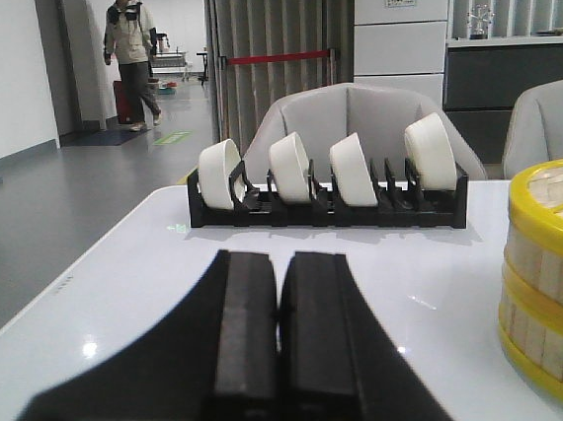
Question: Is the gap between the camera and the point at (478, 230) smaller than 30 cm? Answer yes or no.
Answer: no

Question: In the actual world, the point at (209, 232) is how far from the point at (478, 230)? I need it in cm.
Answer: 38.4 cm

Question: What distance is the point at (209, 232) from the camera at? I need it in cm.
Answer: 71.9 cm

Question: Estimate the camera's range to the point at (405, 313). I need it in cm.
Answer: 50.0 cm

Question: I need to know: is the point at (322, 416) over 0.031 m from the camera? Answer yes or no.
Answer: yes

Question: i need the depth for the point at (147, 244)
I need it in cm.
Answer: 68.9 cm

